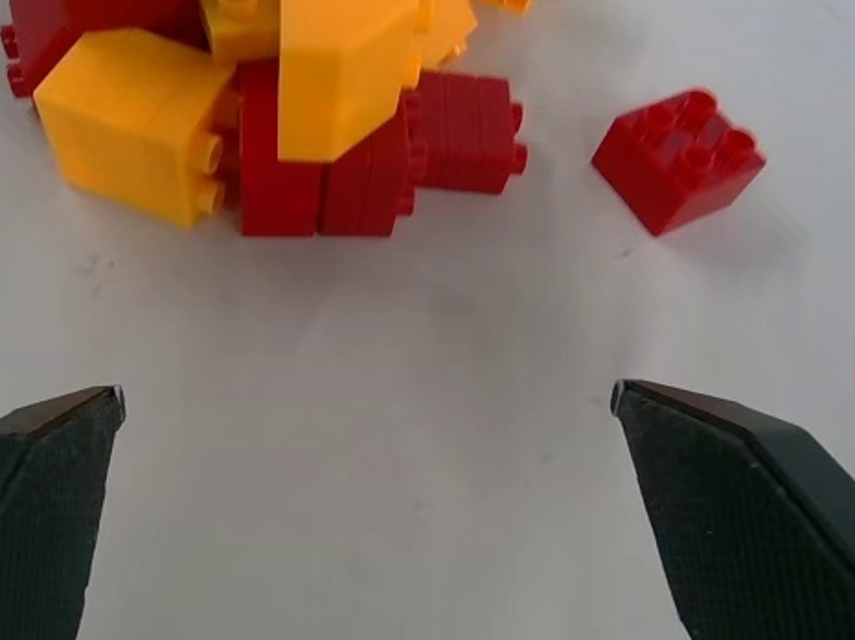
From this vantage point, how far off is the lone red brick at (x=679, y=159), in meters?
About 0.187 metres.

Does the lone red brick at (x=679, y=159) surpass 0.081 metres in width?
No.

